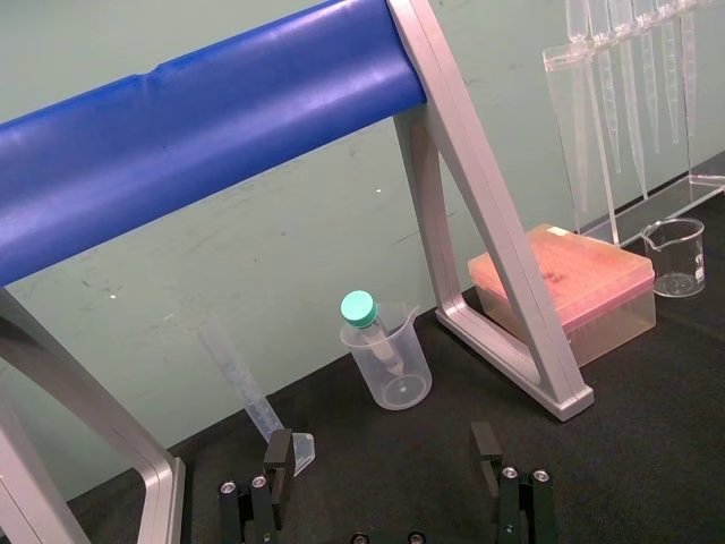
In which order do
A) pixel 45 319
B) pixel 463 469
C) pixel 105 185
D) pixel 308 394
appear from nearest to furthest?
1. pixel 105 185
2. pixel 463 469
3. pixel 308 394
4. pixel 45 319

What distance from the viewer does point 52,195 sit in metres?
0.23

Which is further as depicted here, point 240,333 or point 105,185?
point 240,333

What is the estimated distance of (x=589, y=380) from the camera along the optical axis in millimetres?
292

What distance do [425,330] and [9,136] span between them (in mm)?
331

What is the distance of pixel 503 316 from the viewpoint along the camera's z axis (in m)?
0.35

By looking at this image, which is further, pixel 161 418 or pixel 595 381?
pixel 161 418

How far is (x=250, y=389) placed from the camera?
322mm

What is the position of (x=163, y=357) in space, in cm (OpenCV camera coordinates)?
(-31.4, 13.2, 69.3)

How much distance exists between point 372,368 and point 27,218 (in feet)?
0.74

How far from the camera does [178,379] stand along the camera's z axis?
71.1 centimetres

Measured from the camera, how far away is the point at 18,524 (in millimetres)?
242

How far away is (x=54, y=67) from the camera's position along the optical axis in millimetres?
529

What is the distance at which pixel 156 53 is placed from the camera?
55.2 centimetres

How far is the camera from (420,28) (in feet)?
0.78

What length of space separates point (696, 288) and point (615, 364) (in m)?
0.09

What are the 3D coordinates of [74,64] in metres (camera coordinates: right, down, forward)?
(-0.350, -0.249, 0.532)

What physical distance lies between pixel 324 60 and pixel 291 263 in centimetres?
46.8

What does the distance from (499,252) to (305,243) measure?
46.0 centimetres

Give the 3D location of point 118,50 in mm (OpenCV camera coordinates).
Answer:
(-301, -270, 540)

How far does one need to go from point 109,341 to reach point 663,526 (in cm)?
69.2

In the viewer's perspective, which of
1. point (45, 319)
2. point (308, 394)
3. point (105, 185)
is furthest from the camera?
point (45, 319)
